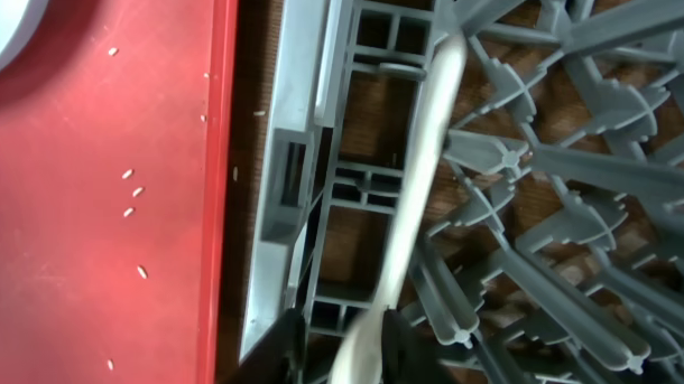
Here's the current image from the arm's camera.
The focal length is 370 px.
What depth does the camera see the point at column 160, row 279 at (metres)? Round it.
0.20
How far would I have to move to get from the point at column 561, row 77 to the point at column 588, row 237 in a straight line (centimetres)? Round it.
8
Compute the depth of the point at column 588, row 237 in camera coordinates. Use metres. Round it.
0.16
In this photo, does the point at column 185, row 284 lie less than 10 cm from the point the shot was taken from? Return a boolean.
False
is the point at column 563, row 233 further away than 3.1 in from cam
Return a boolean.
True
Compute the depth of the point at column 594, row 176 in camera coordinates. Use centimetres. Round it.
13
